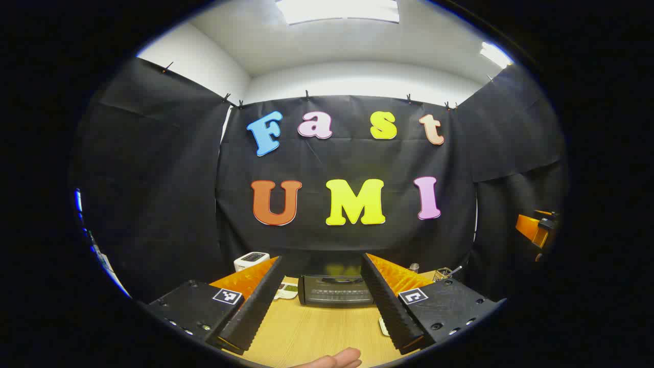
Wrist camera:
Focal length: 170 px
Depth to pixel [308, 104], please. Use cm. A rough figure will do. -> 103
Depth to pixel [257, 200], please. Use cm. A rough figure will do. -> 92
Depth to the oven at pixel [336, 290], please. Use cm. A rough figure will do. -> 47
